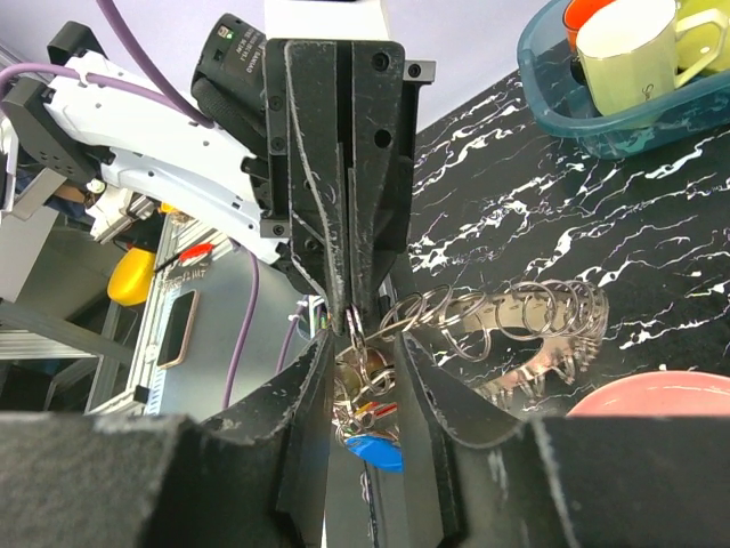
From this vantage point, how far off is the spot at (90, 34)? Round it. Looking through the camera, the spot at (90, 34) is about 15 inches away.
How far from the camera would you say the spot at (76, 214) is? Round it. Seen from the camera, the spot at (76, 214) lies at a depth of 55 inches.
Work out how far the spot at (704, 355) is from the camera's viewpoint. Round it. Seen from the camera, the spot at (704, 355) lies at a depth of 14 inches.
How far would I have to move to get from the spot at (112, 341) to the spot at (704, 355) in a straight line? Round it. The spot at (112, 341) and the spot at (704, 355) are 100 inches apart.
